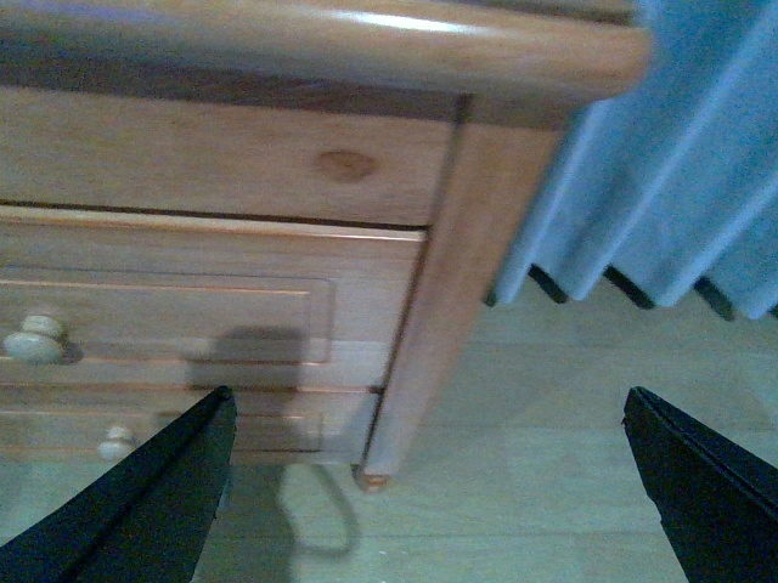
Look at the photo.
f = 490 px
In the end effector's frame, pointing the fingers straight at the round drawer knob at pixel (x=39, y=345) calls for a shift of 183mm to the left and 71mm down.
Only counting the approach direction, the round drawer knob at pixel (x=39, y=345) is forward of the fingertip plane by 119mm.
